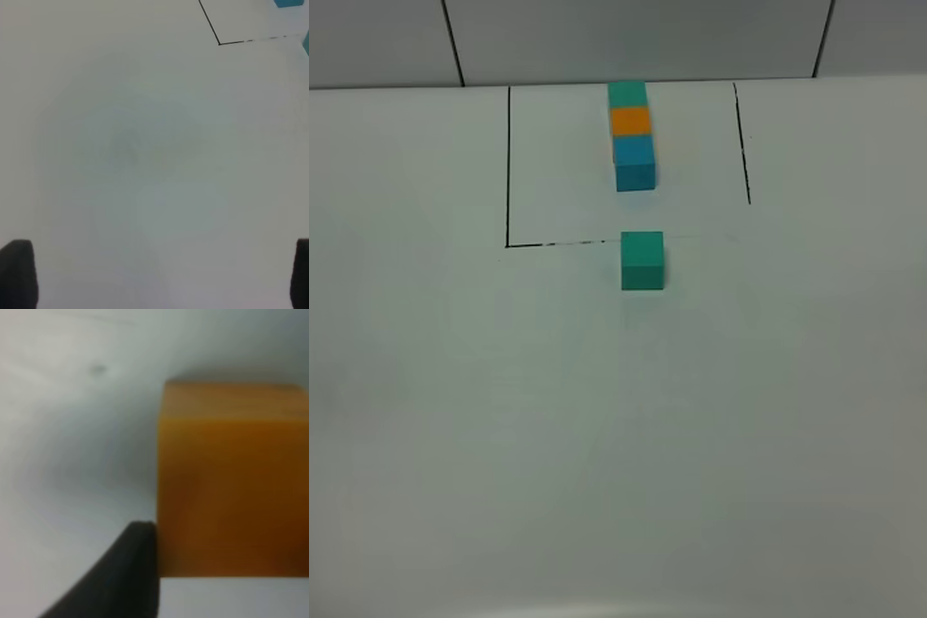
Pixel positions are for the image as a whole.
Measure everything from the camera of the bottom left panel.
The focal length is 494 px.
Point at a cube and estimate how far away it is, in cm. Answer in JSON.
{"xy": [244, 487], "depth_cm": 11.2}
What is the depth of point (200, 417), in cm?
10.8
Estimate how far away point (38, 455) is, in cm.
14.5
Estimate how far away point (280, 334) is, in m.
0.142
